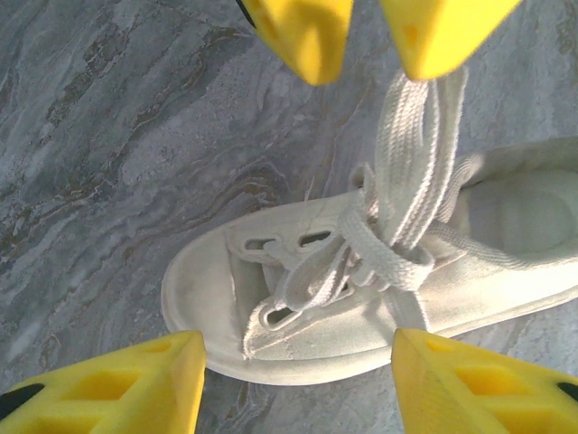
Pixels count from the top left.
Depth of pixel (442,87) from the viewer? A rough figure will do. 12 cm
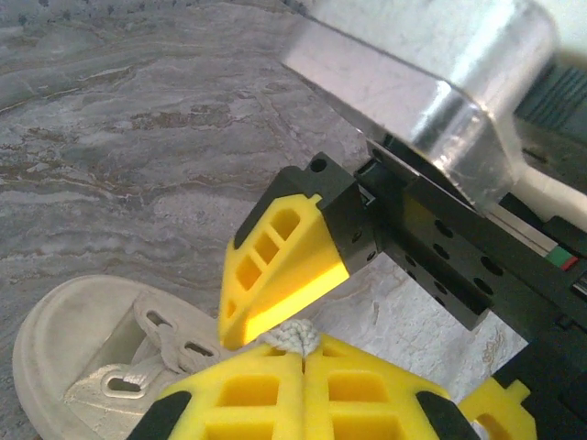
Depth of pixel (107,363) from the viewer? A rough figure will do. 19 cm
